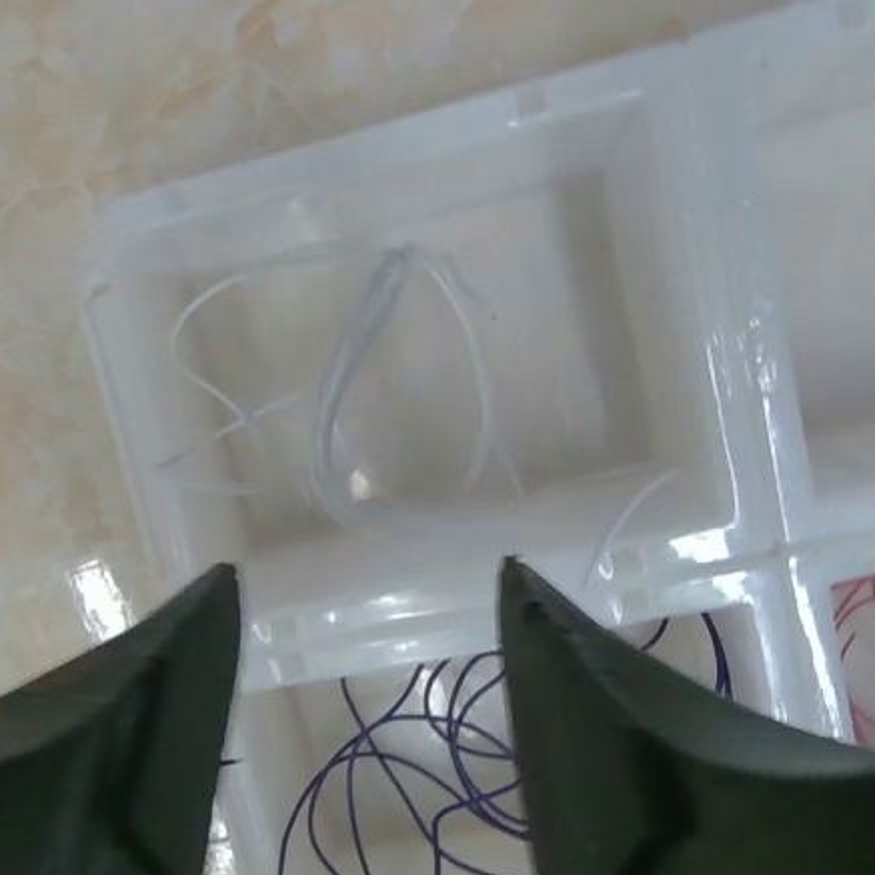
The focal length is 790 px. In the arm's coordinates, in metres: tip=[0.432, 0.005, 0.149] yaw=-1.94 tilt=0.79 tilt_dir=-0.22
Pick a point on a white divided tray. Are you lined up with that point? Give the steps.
White divided tray: pixel (665, 319)
Where the gripper would land, going straight down: (431, 496)
Error right in the image ≈ 0.065 m
Error up in the image ≈ 0.055 m
Image right, in the arm's axes = (cos(yaw), sin(yaw)) = (cos(-1.94), sin(-1.94)) = (-0.361, -0.933)
Image up, in the arm's axes = (-sin(yaw), cos(yaw)) = (0.933, -0.361)
Move = error right × image right + error up × image up = 0.065 × (-0.361, -0.933) + 0.055 × (0.933, -0.361) = (0.028, -0.081) m
Goal = tip + move = (0.432, 0.005) + (0.028, -0.081) = (0.460, -0.076) m
Length of the move = √(0.028² + (-0.081)²) = 0.086 m
Lined up (within 0.02 m)? 0.086 ≥ 0.02, so no
